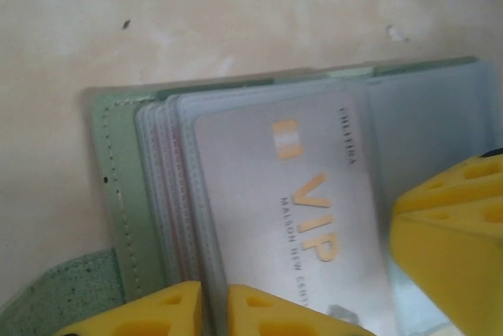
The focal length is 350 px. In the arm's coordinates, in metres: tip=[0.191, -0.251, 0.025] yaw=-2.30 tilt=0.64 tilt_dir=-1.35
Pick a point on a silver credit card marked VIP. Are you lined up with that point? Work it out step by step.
Silver credit card marked VIP: at (289, 214)
Going straight down, the gripper lands at: (210, 297)
Gap right in the image: about 0.025 m
Gap up in the image: about 0.023 m
Image right, in the arm's axes = (cos(yaw), sin(yaw)) = (cos(-2.30), sin(-2.30)) = (-0.666, -0.746)
Image up, in the arm's axes = (-sin(yaw), cos(yaw)) = (0.746, -0.666)
Move = gap right * image right + gap up * image up = 0.025 * (-0.666, -0.746) + 0.023 * (0.746, -0.666) = (0.001, -0.034) m
Target = tip + move = (0.191, -0.251) + (0.001, -0.034) = (0.192, -0.285) m
Distance to move = sqrt(0.001^2 + (-0.034)^2) = 0.034 m
Lined up (within 0.02 m)? 0.034 >= 0.02, so no
